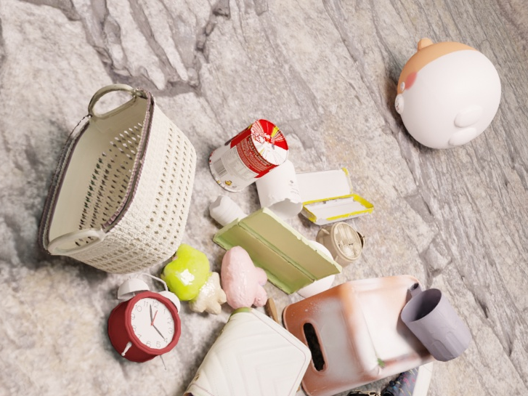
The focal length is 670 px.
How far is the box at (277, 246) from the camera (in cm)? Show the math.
Endpoints: (213, 238), (341, 269)
Real size ≈ 22.3 cm
Size in the image = √((341 − 213)² + (269 − 238)²) = 132 px
Distance from the camera = focal length × real size / size in the image = 670 × 22.3 / 132 = 113.2 cm
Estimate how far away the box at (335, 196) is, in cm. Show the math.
Endpoints: (301, 213), (371, 204)
Real size ≈ 14.7 cm
Size in the image = √((371 − 301)² + (213 − 204)²) = 71 px
Distance from the camera = focal length × real size / size in the image = 670 × 14.7 / 71 = 138.7 cm
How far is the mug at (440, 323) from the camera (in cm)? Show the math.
Endpoints: (411, 291), (463, 353)
Real size ≈ 14.3 cm
Size in the image = √((463 − 411)² + (353 − 291)²) = 81 px
Distance from the camera = focal length × real size / size in the image = 670 × 14.3 / 81 = 118.3 cm
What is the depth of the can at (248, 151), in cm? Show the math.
Endpoints: (215, 180), (282, 133)
Real size ≈ 14.4 cm
Size in the image = √((282 − 215)² + (180 − 133)²) = 82 px
Distance from the camera = focal length × real size / size in the image = 670 × 14.4 / 82 = 117.7 cm
